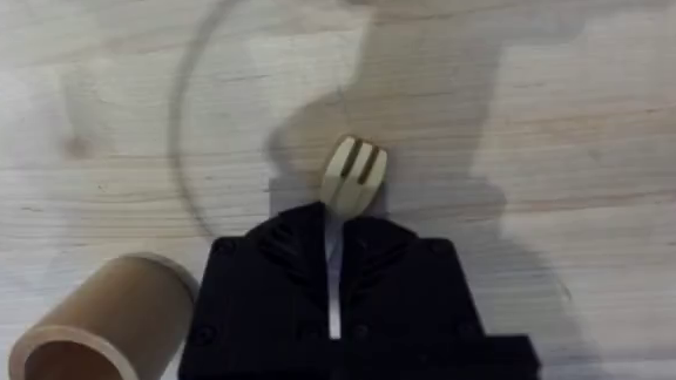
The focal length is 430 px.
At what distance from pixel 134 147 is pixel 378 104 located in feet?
0.38

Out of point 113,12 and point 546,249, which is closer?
point 113,12

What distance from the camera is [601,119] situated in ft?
0.61

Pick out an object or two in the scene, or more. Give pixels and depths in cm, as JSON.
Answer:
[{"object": "brown cylindrical container", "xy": [102, 328], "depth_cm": 17.5}, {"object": "pale wooden fork", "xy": [355, 174], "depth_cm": 20.5}]

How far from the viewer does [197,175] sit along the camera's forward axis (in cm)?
20.5

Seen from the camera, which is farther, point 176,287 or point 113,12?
point 176,287

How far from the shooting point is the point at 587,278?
212 millimetres

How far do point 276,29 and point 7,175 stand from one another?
154 millimetres

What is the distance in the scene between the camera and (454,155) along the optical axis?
7.66 inches

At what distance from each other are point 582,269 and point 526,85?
0.314ft

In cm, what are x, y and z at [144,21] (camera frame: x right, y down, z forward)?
(-8.3, -7.3, 18.2)

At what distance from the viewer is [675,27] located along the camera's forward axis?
6.80 inches

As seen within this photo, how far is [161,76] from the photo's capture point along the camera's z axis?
190 millimetres

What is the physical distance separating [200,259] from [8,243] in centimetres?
10.3

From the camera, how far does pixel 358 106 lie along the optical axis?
189 millimetres

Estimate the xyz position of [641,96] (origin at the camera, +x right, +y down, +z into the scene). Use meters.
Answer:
(0.128, -0.039, 0.182)

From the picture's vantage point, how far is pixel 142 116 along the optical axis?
196 millimetres
